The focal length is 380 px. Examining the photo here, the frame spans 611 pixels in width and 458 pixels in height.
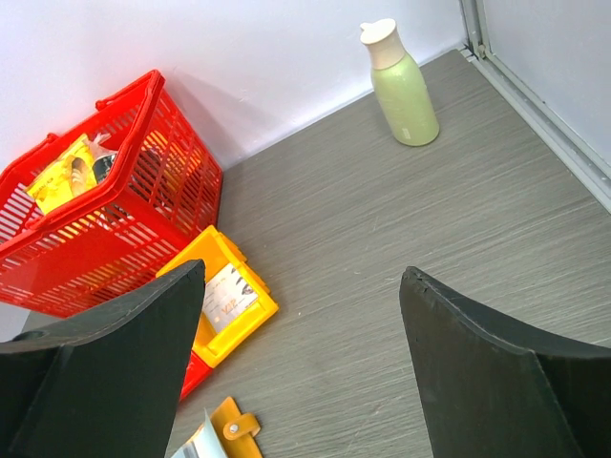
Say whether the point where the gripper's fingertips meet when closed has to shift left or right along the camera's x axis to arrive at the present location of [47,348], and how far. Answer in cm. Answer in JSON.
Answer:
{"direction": "left", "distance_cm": 4.2}

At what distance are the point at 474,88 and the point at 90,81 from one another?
0.684 m

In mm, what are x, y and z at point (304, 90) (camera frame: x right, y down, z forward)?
(-6, -275, 740)

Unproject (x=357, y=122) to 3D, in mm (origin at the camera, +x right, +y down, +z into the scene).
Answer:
(93, -195, 686)

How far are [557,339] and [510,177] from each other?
449 mm

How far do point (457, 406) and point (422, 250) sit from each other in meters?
0.392

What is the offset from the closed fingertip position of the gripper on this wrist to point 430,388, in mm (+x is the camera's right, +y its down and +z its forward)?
(41, 31, -35)

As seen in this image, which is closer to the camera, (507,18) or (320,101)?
(507,18)

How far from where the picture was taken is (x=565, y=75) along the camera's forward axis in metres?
0.443

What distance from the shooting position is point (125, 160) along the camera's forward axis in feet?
1.641

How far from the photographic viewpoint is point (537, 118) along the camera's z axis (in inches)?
19.88

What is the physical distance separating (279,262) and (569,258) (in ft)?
1.217

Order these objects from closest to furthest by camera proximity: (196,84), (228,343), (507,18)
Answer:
(228,343) → (507,18) → (196,84)

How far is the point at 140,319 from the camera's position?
0.308 feet

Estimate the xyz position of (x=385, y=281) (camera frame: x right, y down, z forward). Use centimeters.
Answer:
(9.8, 6.6, 47.1)

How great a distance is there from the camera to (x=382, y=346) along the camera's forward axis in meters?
0.424

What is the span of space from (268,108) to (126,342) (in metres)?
0.729

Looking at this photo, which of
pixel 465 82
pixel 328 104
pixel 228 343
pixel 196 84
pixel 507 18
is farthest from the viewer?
pixel 328 104

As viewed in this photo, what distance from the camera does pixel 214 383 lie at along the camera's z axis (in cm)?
50.8

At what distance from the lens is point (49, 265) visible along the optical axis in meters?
0.597

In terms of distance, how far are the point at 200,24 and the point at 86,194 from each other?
36.4cm

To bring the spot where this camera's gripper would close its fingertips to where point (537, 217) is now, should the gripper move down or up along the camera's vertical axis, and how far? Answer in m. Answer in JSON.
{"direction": "up", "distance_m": 0.031}

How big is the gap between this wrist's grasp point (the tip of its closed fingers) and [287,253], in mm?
433

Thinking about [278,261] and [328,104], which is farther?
[328,104]

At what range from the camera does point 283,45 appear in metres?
0.676

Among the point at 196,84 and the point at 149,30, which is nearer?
the point at 149,30

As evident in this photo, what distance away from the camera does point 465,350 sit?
0.089 m
